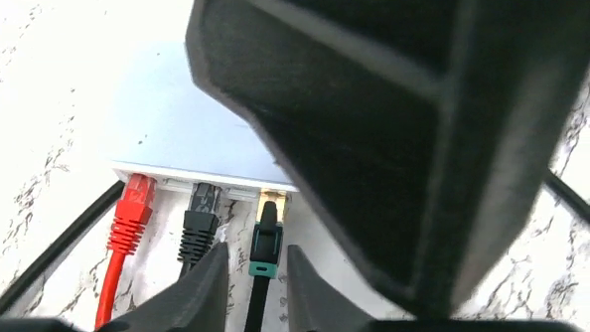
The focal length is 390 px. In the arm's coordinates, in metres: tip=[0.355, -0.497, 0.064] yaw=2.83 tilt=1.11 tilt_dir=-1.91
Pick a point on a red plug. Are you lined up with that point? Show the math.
Red plug: pixel (134, 210)
Going straight down, the gripper lands at: (257, 256)
Gap right in the image ≈ -0.053 m
Gap up in the image ≈ 0.020 m
Image right, in the arm's axes = (cos(yaw), sin(yaw)) = (cos(2.83), sin(2.83)) = (-0.952, 0.307)
Image up, in the arm's axes = (-sin(yaw), cos(yaw)) = (-0.307, -0.952)
Move = gap right · image right + gap up · image up = -0.053 · (-0.952, 0.307) + 0.020 · (-0.307, -0.952) = (0.044, -0.035) m
Goal = tip + move = (0.355, -0.497) + (0.044, -0.035) = (0.399, -0.532) m
Distance to move = √(0.044² + (-0.035)²) = 0.056 m
Lined up (within 0.02 m)? 0.056 ≥ 0.02, so no
